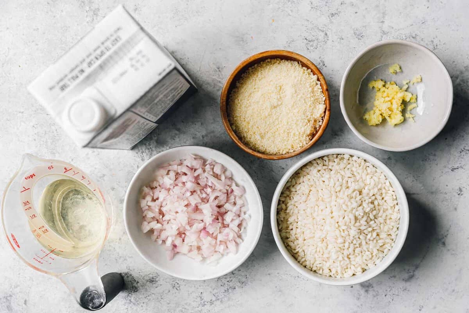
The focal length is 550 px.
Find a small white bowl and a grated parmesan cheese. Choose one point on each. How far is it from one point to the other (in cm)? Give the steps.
Small white bowl: pixel (181, 260), depth: about 52.5 cm
Grated parmesan cheese: pixel (276, 106), depth: about 50.4 cm
Offset in the image plane: about 17.0 cm
Depth offset = 52.5 - 50.4 = 2.1 cm
Straight-line distance = sqrt(offset in the image plane^2 + depth offset^2) = sqrt(17.0^2 + 2.1^2) = 17.1 cm
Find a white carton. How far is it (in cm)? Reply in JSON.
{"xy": [112, 84], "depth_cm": 40.9}
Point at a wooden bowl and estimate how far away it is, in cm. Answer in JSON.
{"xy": [237, 76], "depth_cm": 51.5}
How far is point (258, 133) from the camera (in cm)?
50.9
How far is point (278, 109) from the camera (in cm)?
50.4
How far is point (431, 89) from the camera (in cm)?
51.8
